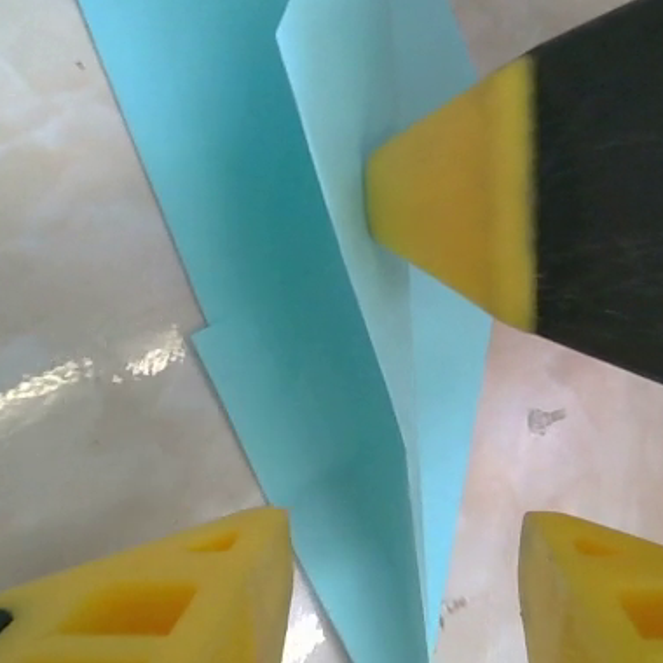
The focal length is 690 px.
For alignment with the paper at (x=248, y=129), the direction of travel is left.
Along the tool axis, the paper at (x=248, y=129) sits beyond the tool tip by 6.8 cm.
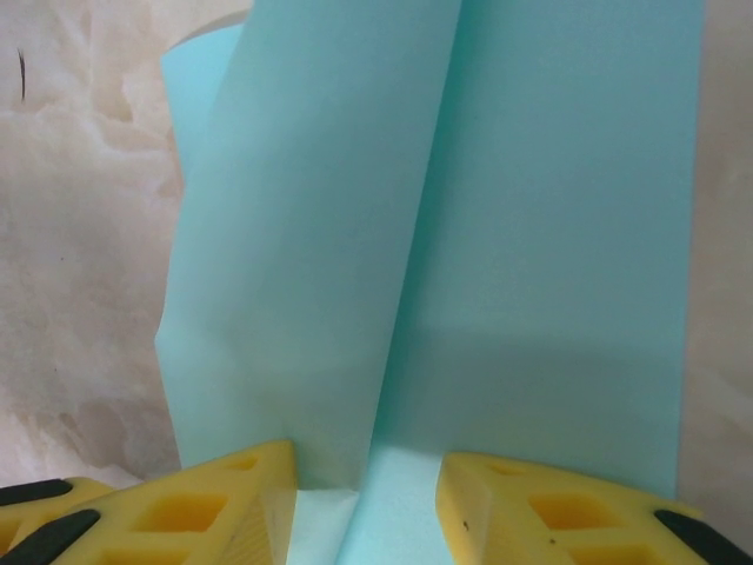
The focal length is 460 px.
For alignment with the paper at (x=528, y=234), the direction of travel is right.
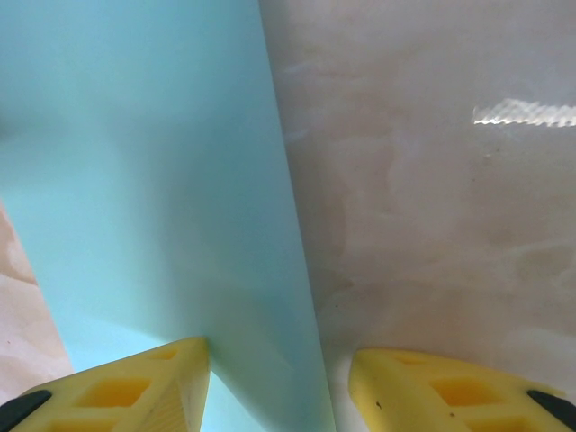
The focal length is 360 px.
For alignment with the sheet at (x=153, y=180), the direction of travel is left.
